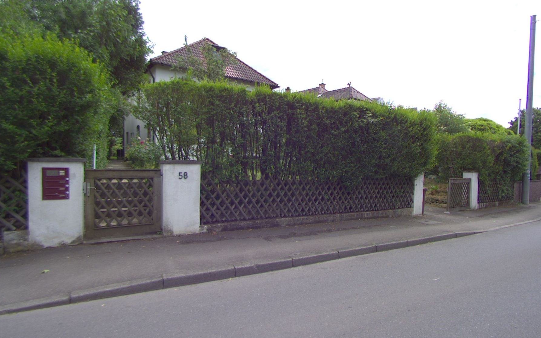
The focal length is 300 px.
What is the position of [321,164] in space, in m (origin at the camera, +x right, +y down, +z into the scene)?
(1.48, -0.12, 8.55)

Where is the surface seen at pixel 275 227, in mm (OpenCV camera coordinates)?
(116, 1300, 6853)

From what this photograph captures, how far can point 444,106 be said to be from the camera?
1581 centimetres

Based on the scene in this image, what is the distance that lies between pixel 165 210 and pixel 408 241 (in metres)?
5.20

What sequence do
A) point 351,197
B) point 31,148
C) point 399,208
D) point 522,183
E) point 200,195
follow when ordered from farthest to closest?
1. point 522,183
2. point 399,208
3. point 351,197
4. point 200,195
5. point 31,148

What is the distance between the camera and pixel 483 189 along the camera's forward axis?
1275 centimetres

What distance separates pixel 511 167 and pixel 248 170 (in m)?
14.2

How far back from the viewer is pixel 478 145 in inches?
472

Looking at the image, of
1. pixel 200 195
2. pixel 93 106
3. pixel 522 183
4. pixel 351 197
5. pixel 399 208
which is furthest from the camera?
pixel 522 183

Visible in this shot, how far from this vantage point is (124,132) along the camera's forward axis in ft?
91.4

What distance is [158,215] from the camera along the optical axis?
221 inches

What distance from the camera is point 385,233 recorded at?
7.36 metres

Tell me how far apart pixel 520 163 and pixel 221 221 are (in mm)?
15126

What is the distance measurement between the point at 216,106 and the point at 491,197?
13.4 m

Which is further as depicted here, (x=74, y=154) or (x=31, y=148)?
(x=74, y=154)

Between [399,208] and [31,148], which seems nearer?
[31,148]

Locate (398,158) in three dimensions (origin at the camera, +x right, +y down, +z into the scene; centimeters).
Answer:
(384, -30, 893)

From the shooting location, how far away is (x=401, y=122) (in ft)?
28.4

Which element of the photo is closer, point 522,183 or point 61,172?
point 61,172

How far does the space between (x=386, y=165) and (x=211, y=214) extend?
5262mm

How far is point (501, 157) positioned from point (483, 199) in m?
2.20

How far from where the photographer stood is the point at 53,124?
4.69m

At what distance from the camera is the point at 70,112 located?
188 inches
